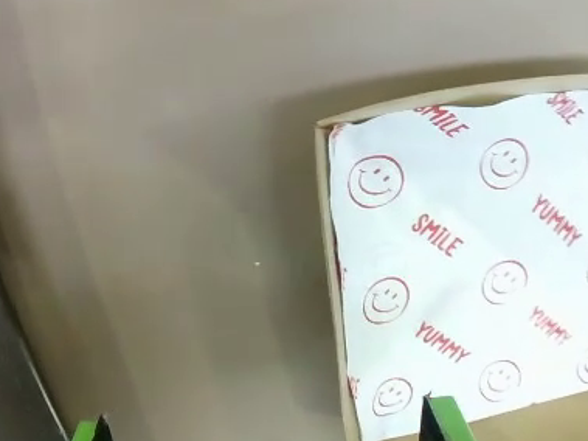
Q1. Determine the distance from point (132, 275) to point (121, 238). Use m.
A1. 0.014

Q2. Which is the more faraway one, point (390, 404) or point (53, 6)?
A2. point (390, 404)

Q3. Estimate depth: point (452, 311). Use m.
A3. 0.196

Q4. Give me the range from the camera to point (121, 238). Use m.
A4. 0.181

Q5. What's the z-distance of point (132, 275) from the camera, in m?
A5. 0.185

